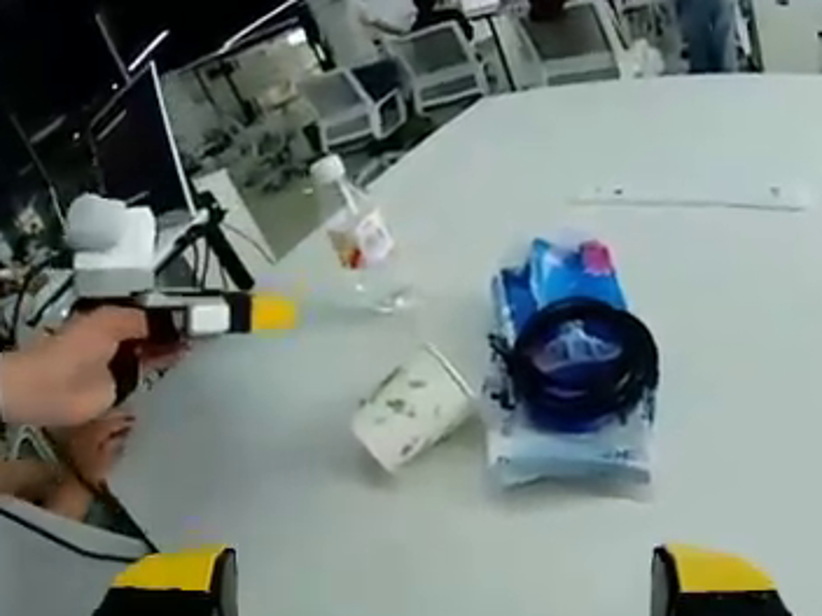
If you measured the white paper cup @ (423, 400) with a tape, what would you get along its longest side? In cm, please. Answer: Approx. 8.0 centimeters
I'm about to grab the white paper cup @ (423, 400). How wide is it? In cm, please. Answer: Approx. 5.5 centimeters
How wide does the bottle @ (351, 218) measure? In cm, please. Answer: Approx. 5.8 centimeters
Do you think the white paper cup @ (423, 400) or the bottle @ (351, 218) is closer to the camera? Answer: The white paper cup
